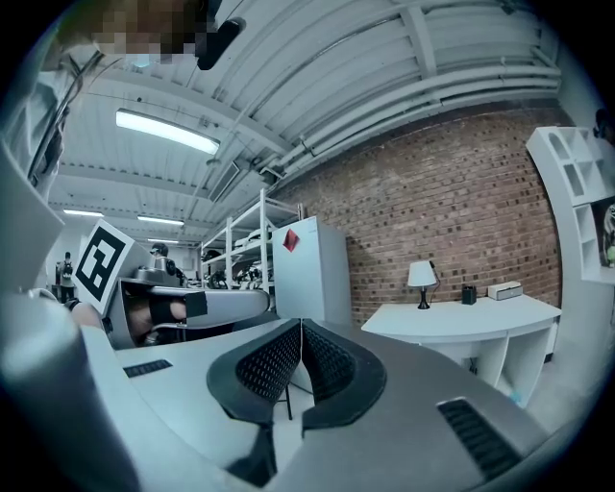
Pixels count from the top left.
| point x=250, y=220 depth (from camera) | 1.83 m |
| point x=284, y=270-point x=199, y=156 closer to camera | point x=284, y=270 |
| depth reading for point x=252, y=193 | 2.45 m |
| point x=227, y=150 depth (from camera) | 1.76 m |
